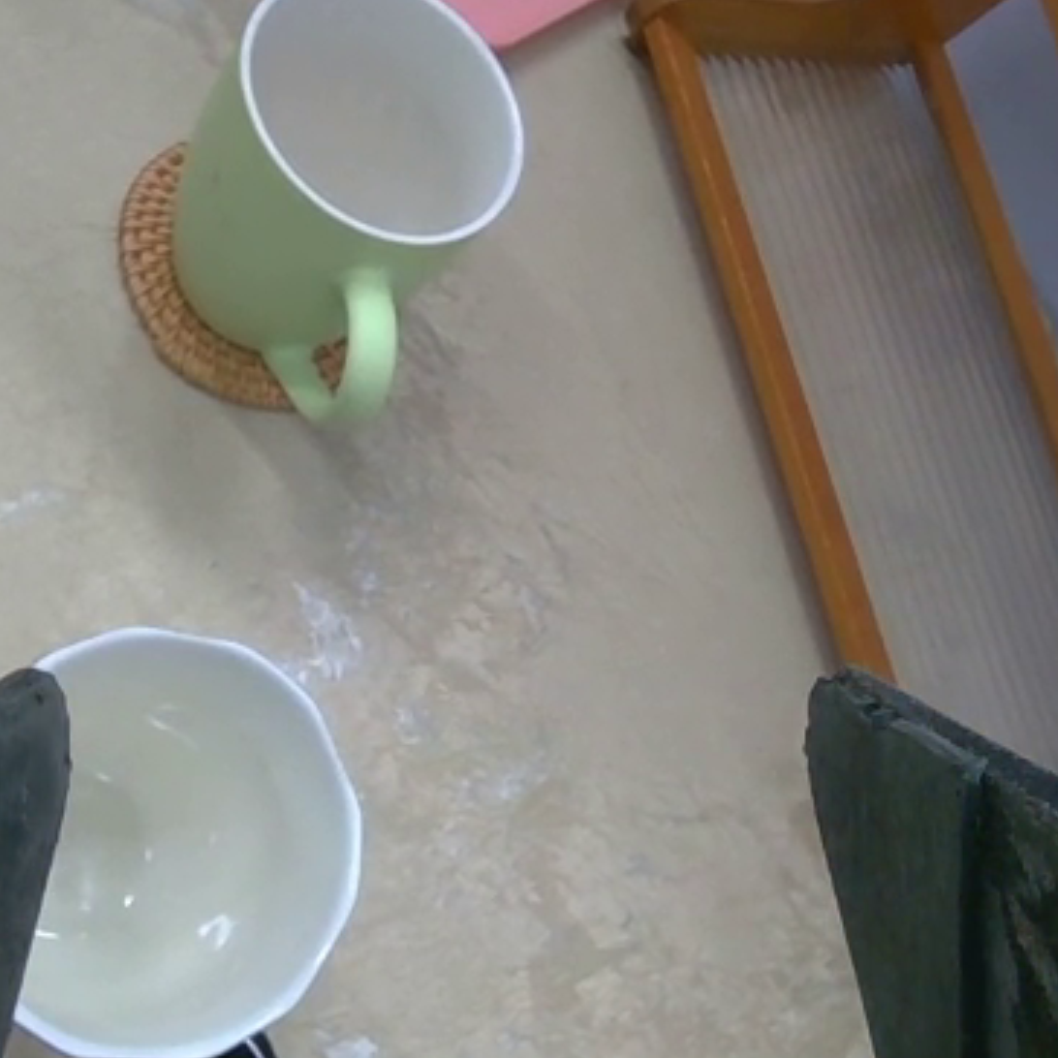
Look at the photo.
Splitting the image down the middle and listing items per half, on which half's list, left or right, does the light green cup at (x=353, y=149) not appear? Answer: right
Within the frame, could more equal-width items be lined up side by side to the right of the light green cup than to its left? Answer: yes
